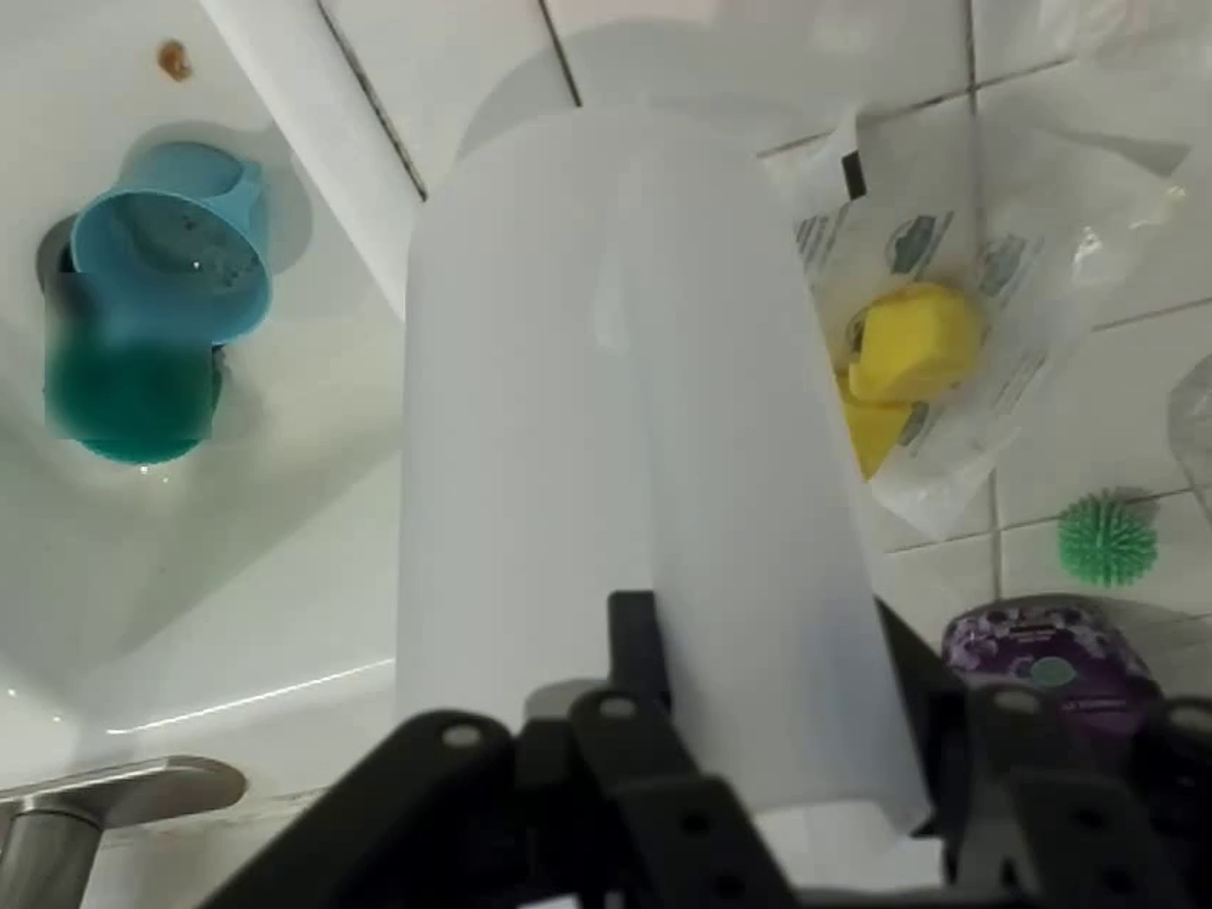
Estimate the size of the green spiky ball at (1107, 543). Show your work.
Real size: about 4.0 cm
Endpoints: (1107, 494), (1107, 587)
Size in the image = 587 - 494 = 93 px
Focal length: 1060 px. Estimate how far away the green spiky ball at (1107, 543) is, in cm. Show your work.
Depth = focal length * real size / size in the image = 1060 * 4.0 / 93 = 45.6 cm
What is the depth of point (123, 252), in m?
0.568
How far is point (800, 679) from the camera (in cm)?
14.2
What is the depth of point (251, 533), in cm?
71.5
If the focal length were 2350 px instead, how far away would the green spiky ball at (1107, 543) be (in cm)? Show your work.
Depth = focal length * real size / size in the image = 2350 * 4.0 / 93 = 101.1 cm
